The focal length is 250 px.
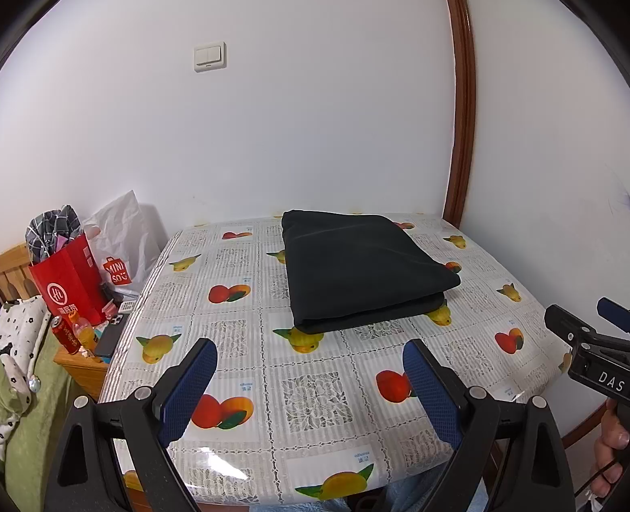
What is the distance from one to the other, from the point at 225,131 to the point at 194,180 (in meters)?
0.16

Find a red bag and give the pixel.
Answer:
(68,282)

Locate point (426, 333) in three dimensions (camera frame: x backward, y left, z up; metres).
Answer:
(-0.354, -0.179, -0.121)

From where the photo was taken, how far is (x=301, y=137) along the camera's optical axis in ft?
2.09

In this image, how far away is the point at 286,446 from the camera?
0.21 metres

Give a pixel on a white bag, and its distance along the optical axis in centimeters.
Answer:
(120, 242), 53.7 centimeters

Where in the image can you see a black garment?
(362, 270)

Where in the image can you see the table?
(314, 400)

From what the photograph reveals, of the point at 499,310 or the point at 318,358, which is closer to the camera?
the point at 318,358

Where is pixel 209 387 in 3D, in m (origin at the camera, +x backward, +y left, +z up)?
(-0.273, 0.139, -0.171)

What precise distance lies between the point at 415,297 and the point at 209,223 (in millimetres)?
610

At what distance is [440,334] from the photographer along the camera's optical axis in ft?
1.16

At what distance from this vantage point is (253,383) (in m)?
0.28

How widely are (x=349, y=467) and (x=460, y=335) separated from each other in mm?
276

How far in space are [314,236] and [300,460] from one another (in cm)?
40.8

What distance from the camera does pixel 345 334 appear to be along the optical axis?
35.7 cm

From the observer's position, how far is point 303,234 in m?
0.53

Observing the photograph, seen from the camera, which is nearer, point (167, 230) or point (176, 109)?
point (176, 109)

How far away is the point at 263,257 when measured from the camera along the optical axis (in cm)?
54.7

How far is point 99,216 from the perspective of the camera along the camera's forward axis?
1.550 ft

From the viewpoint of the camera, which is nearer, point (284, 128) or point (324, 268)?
point (324, 268)

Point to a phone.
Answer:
(110, 335)
